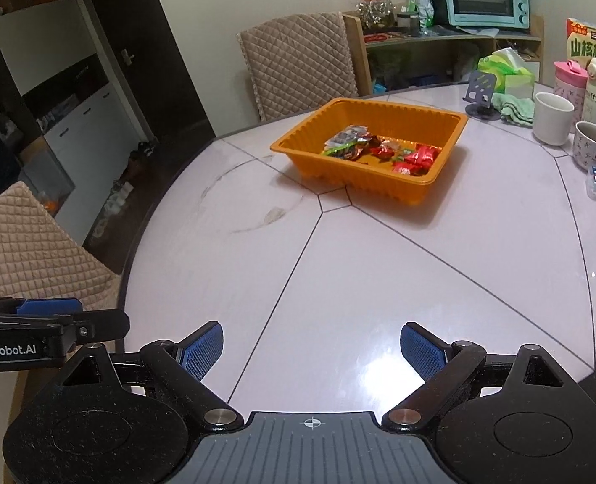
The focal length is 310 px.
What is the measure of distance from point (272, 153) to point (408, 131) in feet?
0.90

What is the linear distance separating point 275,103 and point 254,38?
303 mm

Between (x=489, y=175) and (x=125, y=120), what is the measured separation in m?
3.23

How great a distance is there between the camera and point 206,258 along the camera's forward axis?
1.505 feet

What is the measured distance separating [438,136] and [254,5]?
46.32 inches

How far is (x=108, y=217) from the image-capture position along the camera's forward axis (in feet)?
6.97

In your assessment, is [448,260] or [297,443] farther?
[448,260]

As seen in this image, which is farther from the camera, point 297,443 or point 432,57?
point 432,57

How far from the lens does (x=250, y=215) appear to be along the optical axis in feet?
1.64

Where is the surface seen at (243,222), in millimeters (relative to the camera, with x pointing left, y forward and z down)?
(86, 493, -30)

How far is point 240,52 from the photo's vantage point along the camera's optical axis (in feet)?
4.21

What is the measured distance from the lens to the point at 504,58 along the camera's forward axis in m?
0.54

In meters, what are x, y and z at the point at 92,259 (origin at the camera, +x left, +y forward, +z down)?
(0.731, 0.943, 0.056)

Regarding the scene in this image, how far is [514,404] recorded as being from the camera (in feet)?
0.17

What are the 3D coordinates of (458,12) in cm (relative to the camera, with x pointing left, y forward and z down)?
(-64.0, 90.2, -95.1)

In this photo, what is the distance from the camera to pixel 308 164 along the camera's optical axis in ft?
1.61

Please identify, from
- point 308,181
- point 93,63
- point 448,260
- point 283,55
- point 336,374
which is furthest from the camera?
point 93,63

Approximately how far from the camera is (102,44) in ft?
7.06

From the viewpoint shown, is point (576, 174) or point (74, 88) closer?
point (576, 174)

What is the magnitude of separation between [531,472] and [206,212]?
55.6 cm

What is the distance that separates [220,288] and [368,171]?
25.1 centimetres

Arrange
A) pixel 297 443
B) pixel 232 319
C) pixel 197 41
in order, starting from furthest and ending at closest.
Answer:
pixel 197 41 → pixel 232 319 → pixel 297 443

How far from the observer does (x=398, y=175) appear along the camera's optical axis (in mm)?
370
